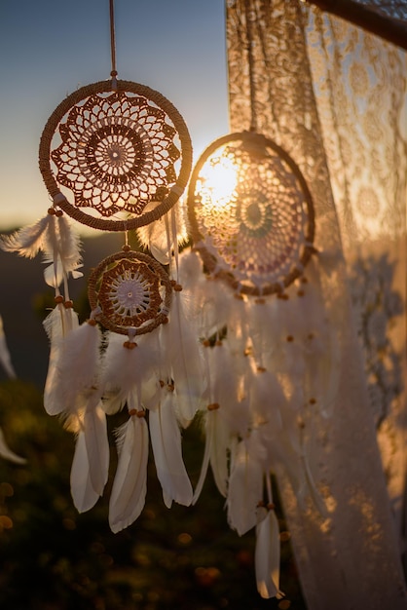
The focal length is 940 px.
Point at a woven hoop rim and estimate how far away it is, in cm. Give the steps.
Pixel: (200, 237)
Endpoints: (239, 132), (262, 295)
Size in pixels = √((262 - 239)² + (295 - 132)²) = 165 px
True size ≈ 19.8 cm
Depth = focal length · true size / size in pixels = 940 · 19.8 / 165 = 112.8 cm
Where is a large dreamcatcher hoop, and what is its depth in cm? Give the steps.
Pixel: (250, 213)
Endpoints: (231, 133), (270, 293)
Size in pixels = √((270 - 231)² + (293 - 133)²) = 165 px
True size ≈ 19.9 cm
Depth = focal length · true size / size in pixels = 940 · 19.9 / 165 = 113.4 cm
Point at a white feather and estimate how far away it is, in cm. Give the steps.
Pixel: (183, 360)
Endpoints: (174, 292), (192, 418)
Size in pixels = √((192 - 174)² + (418 - 292)²) = 127 px
True size ≈ 14.2 cm
Depth = focal length · true size / size in pixels = 940 · 14.2 / 127 = 105.1 cm
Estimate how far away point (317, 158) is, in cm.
114.4
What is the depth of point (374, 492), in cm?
116.6
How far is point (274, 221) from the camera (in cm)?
114.7
